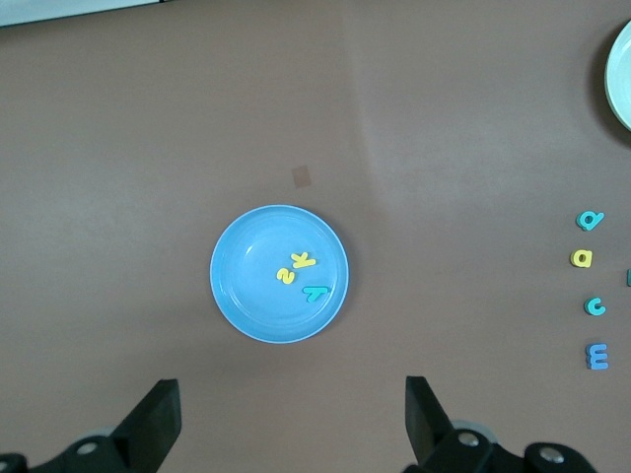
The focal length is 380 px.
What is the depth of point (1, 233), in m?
0.585
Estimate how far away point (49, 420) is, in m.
0.594
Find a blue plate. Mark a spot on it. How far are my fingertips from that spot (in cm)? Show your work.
Where the fingertips would meet: pixel (294, 385), depth ≈ 16.4 cm
Blue plate: pixel (274, 305), depth ≈ 56.3 cm
Ahead = object depth - fingertip depth = 56.3 - 16.4 = 39.9 cm
Right of the fingertips ≈ -5.5 cm
Down from the fingertips ≈ 3.4 cm
Distance = sqrt(ahead^2 + right^2 + down^2) = sqrt(39.9^2 + (-5.5)^2 + 3.4^2) = 40.4 cm
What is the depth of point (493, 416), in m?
0.558
